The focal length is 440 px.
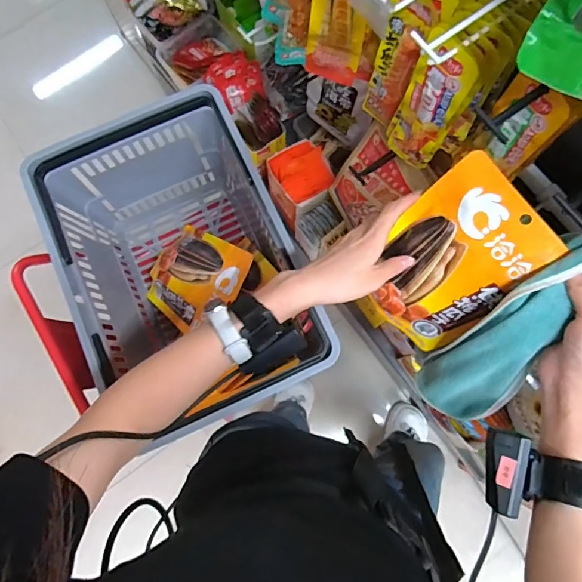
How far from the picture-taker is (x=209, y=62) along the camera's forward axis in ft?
4.04

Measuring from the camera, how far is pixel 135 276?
757mm

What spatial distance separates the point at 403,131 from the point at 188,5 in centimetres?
103.4

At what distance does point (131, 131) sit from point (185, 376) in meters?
0.40

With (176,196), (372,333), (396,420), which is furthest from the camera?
(396,420)

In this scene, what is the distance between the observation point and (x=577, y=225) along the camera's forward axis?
0.69 m

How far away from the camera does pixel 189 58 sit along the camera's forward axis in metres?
1.24

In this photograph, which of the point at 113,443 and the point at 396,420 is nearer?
the point at 113,443

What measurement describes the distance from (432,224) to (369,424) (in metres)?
1.06

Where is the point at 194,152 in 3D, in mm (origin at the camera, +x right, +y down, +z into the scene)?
(-156, -223, 708)

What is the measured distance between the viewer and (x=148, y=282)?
0.77m

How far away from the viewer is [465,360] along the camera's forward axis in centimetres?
46.2

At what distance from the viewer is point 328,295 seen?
1.348ft

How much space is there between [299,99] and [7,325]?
1.26 meters

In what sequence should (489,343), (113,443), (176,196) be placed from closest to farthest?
(113,443), (489,343), (176,196)

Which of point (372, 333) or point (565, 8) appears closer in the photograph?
point (565, 8)

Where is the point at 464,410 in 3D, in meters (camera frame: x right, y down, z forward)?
(0.197, 0.135, 0.504)

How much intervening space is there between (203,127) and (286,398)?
0.89 metres

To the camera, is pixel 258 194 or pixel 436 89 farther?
pixel 258 194

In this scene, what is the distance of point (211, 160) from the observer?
73.9 cm

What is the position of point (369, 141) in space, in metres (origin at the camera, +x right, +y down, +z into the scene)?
(0.147, -0.282, 0.828)

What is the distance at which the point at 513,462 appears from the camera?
0.38 meters

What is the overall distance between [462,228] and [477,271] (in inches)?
1.81
